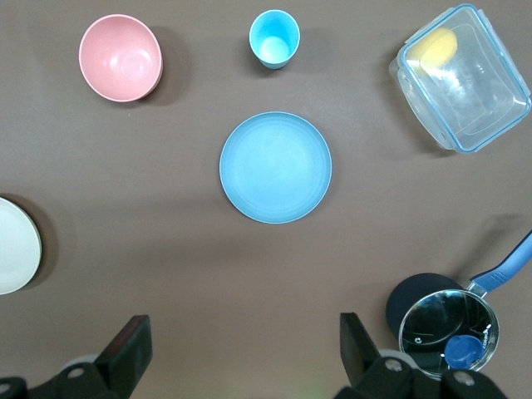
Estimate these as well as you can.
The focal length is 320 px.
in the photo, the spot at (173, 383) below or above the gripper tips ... below
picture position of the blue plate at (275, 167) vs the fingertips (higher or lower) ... higher
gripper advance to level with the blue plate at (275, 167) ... 17.3 inches
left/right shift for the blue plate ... 1.1 inches to the right
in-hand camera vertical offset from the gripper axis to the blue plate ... 2.8 inches up
